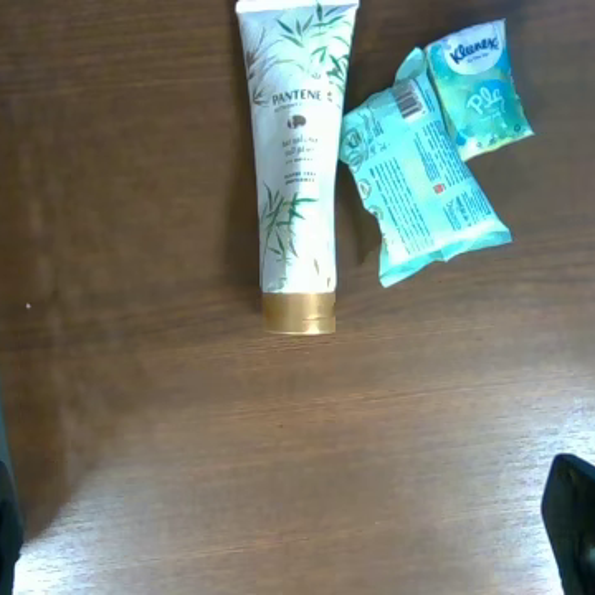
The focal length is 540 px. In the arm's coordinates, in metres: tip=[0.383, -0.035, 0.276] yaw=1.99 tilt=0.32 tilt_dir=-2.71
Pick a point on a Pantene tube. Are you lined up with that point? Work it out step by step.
Pantene tube: at (295, 30)
Where the gripper would land: (283, 302)
Offset right in the picture ~ 0.006 m
Offset up in the picture ~ 0.165 m
Picture right, in the arm's axes = (cos(yaw), sin(yaw)) = (cos(1.99), sin(1.99)) = (-0.407, 0.913)
Picture up, in the arm's axes = (-sin(yaw), cos(yaw)) = (-0.913, -0.407)
Move = offset right * picture right + offset up * picture up = 0.006 * (-0.407, 0.913) + 0.165 * (-0.913, -0.407) = (-0.153, -0.062) m
Goal = tip + move = (0.383, -0.035) + (-0.153, -0.062) = (0.230, -0.097) m
Distance to move = sqrt((-0.153)**2 + (-0.062)**2) = 0.165 m
Lined up (within 0.02 m)? 0.165 >= 0.02, so no
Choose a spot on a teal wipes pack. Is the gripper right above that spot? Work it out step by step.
Teal wipes pack: at (423, 199)
Where the gripper would land: (283, 302)
Offset right in the picture ~ 0.085 m
Offset up in the picture ~ 0.064 m
Picture right, in the arm's axes = (cos(yaw), sin(yaw)) = (cos(1.99), sin(1.99)) = (-0.407, 0.913)
Picture up, in the arm's axes = (-sin(yaw), cos(yaw)) = (-0.913, -0.407)
Move = offset right * picture right + offset up * picture up = 0.085 * (-0.407, 0.913) + 0.064 * (-0.913, -0.407) = (-0.093, 0.052) m
Goal = tip + move = (0.383, -0.035) + (-0.093, 0.052) = (0.290, 0.017) m
Distance to move = sqrt((-0.093)**2 + 0.052**2) = 0.107 m
Lined up (within 0.02 m)? 0.107 >= 0.02, so no
